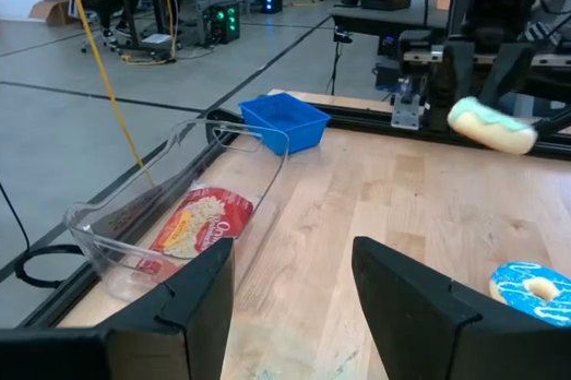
which way in the cam pic up or down so the jaws face the donut at pixel [536, 291] down
What direction, left or right, puts the gripper in line with the donut at pixel [536, 291]? right
what's the forward distance to the donut at pixel [536, 291] from the fingertips along the gripper's axis 196 mm
